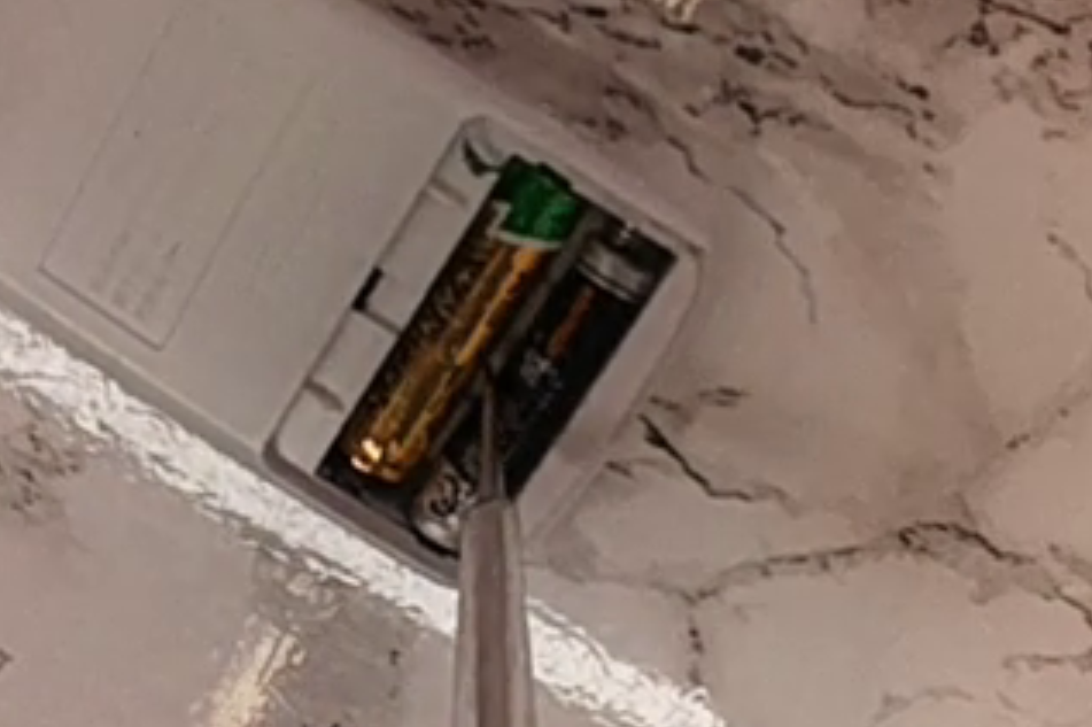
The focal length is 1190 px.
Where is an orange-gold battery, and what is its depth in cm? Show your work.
Position in the image: (535, 208)
Edge pixels: (364, 477), (554, 174)
Apparent size = sqrt((554 - 364)**2 + (477 - 174)**2) = 358 px
Physical size ~ 4.2 cm
Distance from the camera = focal length * physical size / apparent size = 1190 * 4.2 / 358 = 14.0 cm
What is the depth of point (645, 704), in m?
0.154
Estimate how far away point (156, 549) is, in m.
0.158
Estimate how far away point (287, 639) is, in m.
0.158
